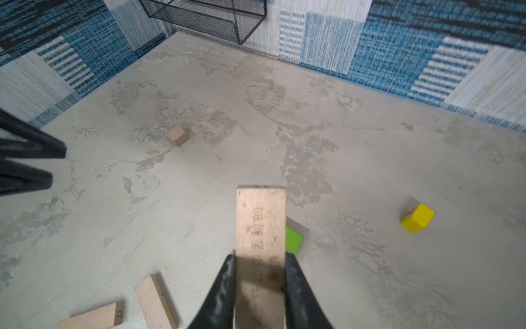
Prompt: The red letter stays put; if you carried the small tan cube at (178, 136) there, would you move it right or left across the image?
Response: Right.

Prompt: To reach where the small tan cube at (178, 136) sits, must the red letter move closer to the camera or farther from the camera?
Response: Farther.

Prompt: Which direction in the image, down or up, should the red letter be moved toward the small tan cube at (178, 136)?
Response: Up.

